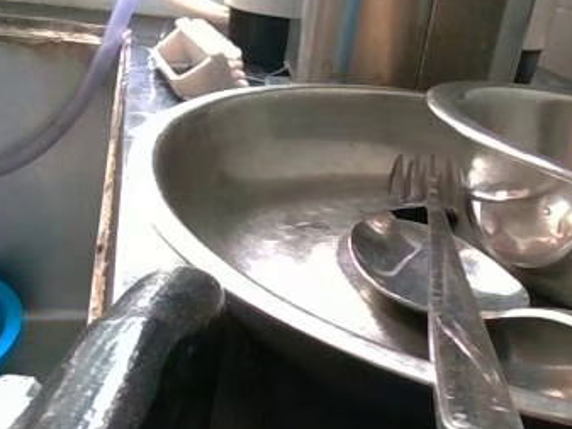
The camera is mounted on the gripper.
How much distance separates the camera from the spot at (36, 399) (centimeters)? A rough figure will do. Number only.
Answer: 7
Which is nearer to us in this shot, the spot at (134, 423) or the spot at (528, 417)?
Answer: spot at (134, 423)
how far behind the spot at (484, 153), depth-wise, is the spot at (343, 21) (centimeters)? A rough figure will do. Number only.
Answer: 13
